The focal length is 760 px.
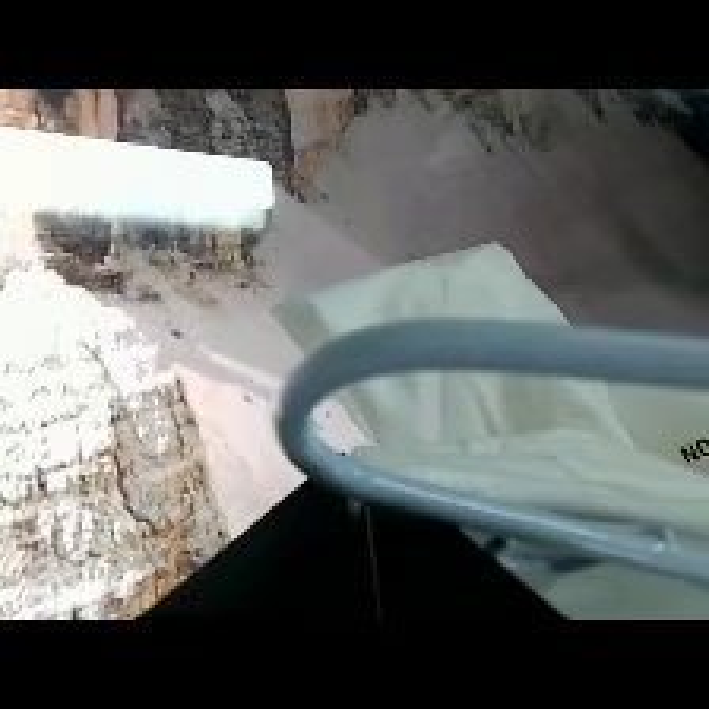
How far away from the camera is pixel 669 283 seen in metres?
0.720
